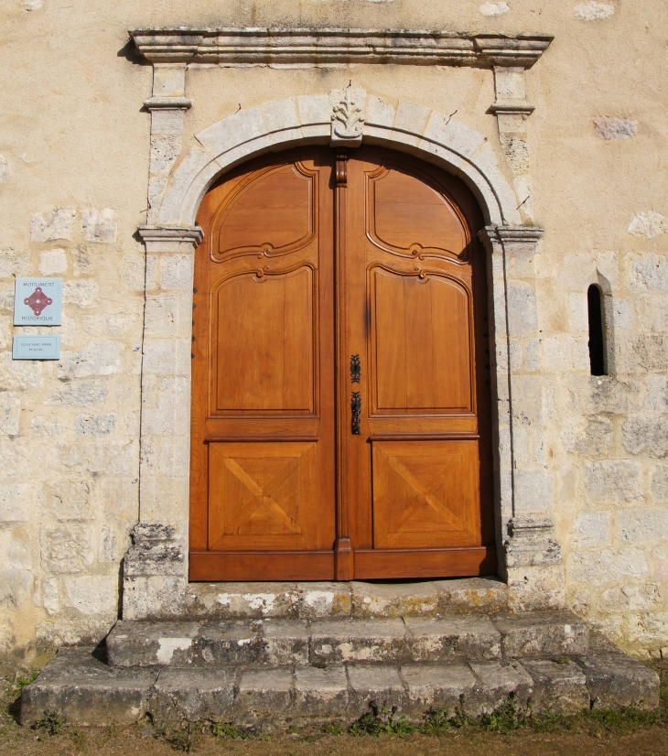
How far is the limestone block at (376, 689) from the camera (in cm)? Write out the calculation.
Edge pixels: (351, 689), (404, 689)
Actual size ≈ 24.8 cm
Size in the image = 404 − 351 = 53 px
Focal length ≈ 610 px
Distance = focal length × actual size / size in the image = 610 × 24.8 / 53 = 285.4 cm
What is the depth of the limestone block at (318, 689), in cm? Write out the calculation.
Edge pixels: (295, 692), (348, 692)
Actual size ≈ 24.3 cm
Size in the image = 348 − 295 = 53 px
Distance = focal length × actual size / size in the image = 610 × 24.3 / 53 = 279.7 cm
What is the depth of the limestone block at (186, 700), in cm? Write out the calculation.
Edge pixels: (149, 698), (234, 698)
Actual size ≈ 38.9 cm
Size in the image = 234 − 149 = 85 px
Distance = focal length × actual size / size in the image = 610 × 38.9 / 85 = 279.2 cm
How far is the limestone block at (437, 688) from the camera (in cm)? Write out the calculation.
Edge pixels: (403, 683), (475, 679)
Actual size ≈ 33.8 cm
Size in the image = √((475 − 403)² + (683 − 679)²) = 72 px
Distance = focal length × actual size / size in the image = 610 × 33.8 / 72 = 286.4 cm
